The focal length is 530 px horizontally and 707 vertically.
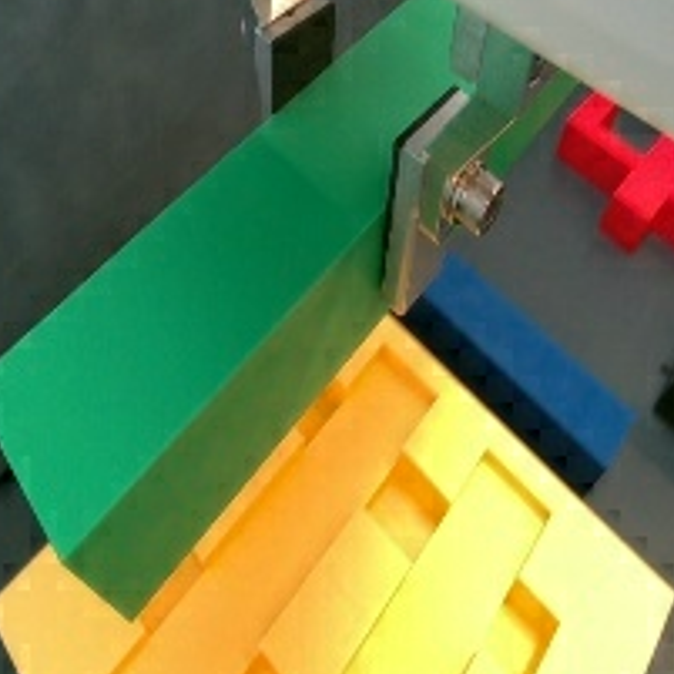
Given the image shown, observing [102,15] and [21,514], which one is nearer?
[21,514]

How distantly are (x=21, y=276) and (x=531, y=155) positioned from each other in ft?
1.36

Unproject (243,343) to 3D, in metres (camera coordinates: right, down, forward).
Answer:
(-0.018, 0.001, 0.102)

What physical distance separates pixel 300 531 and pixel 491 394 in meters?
0.15

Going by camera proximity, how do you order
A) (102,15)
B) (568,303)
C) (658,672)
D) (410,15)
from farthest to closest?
(568,303) → (102,15) → (658,672) → (410,15)

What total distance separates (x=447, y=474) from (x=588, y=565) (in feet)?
0.24

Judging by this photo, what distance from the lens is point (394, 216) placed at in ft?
0.38

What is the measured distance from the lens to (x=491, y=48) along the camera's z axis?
0.10 meters

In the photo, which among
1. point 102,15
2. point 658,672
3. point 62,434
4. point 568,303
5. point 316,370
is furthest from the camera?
point 568,303

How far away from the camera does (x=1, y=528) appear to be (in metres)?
0.30

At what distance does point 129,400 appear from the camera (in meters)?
0.10

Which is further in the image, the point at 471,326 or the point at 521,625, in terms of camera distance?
the point at 471,326

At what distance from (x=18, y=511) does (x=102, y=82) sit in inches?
8.27

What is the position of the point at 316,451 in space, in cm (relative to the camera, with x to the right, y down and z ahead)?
(-1.1, 4.7, 29.1)

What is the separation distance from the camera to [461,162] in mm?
101

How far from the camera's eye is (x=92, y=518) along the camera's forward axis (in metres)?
0.09

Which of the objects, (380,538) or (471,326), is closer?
(380,538)

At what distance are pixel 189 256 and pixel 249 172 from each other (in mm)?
23

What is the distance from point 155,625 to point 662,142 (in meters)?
0.47

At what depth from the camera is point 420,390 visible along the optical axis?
307mm

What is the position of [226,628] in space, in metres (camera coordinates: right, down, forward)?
(-0.053, 0.104, 0.248)

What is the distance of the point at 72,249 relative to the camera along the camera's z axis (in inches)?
13.00

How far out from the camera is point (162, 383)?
0.319ft
